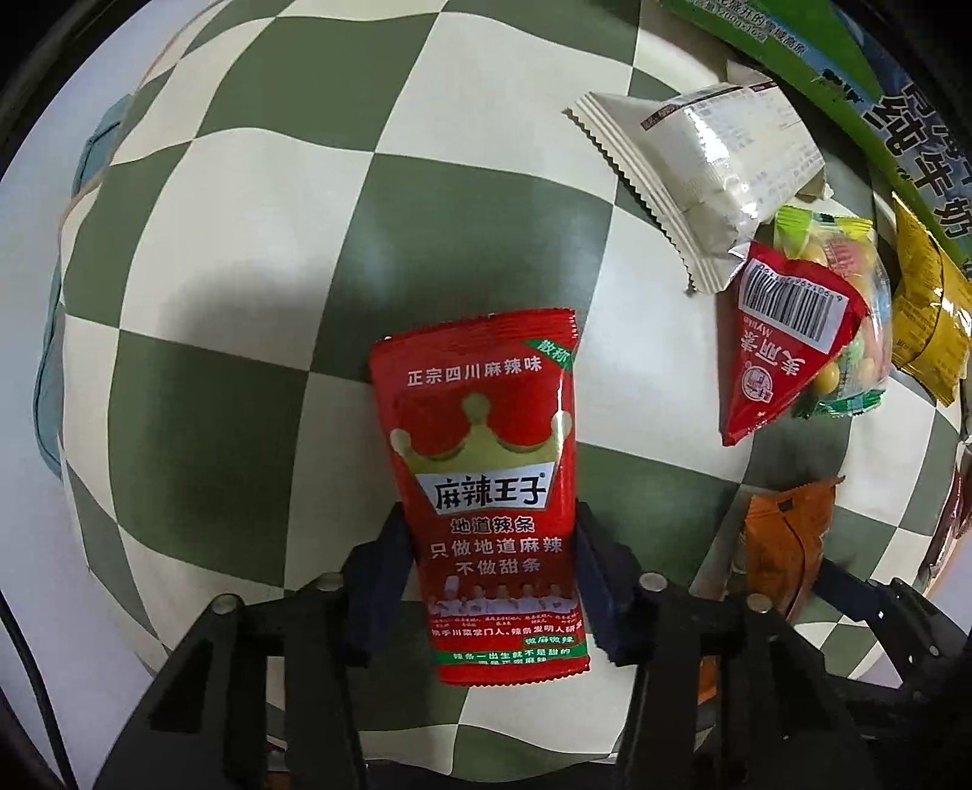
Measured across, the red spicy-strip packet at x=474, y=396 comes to 4.9 cm.
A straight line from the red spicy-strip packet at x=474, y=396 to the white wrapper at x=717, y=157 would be 11.9 cm long.
